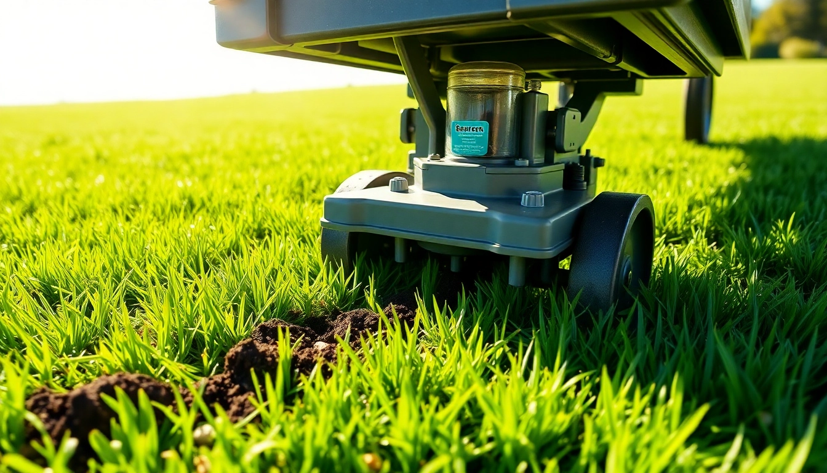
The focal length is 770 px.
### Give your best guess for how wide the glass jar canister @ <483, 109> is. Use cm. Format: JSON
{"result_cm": 7.6}

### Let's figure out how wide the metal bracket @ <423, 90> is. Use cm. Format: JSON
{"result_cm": 2.6}

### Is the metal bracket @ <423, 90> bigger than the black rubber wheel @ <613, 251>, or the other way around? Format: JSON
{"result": "metal bracket"}

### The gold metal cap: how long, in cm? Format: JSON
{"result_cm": 7.8}

